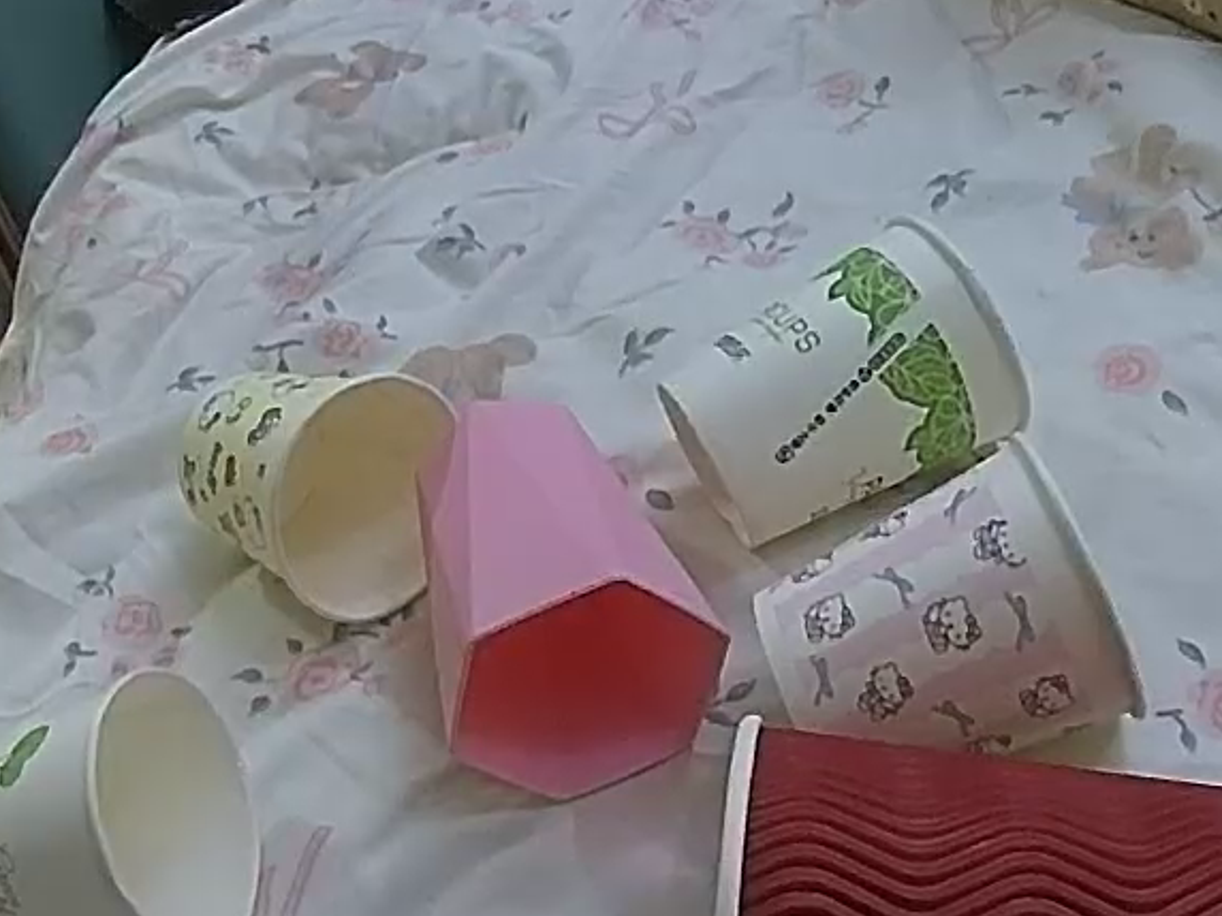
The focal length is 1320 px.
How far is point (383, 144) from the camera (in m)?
0.55
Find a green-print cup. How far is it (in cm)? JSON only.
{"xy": [876, 374], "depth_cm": 32.3}
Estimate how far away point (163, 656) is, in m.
0.37
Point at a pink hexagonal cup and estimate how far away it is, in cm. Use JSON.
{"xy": [580, 654], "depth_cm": 29.2}
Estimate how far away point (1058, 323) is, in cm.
40.2
